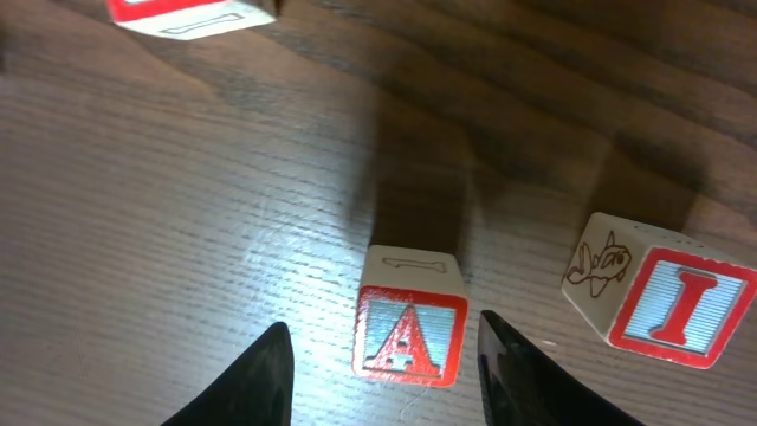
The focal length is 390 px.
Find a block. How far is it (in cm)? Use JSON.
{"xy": [411, 296], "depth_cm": 10.1}
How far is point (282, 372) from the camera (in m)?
0.086
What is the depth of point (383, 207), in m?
0.126
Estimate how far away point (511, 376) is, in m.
0.073
